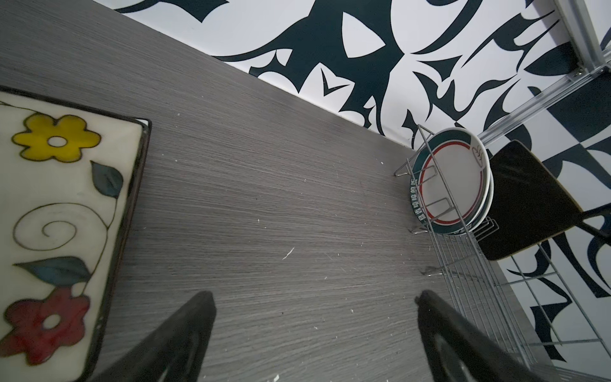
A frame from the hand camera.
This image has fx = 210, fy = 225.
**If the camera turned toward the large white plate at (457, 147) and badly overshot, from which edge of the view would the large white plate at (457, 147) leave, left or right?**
Left.

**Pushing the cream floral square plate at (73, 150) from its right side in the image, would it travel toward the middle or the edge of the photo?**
The edge.

